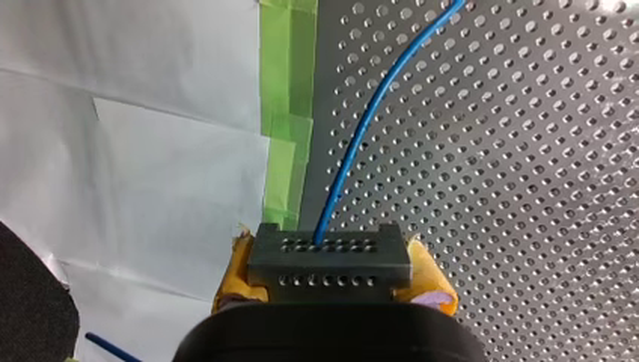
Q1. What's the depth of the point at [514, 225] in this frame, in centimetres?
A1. 44.6 centimetres.

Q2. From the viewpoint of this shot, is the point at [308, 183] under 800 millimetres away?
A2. Yes.

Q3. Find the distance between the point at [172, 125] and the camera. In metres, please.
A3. 0.465 metres.

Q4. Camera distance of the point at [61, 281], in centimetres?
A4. 63.0 centimetres.

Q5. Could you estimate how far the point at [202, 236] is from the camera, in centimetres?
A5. 52.6 centimetres.

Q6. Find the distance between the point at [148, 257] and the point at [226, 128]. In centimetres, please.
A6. 21.8 centimetres.

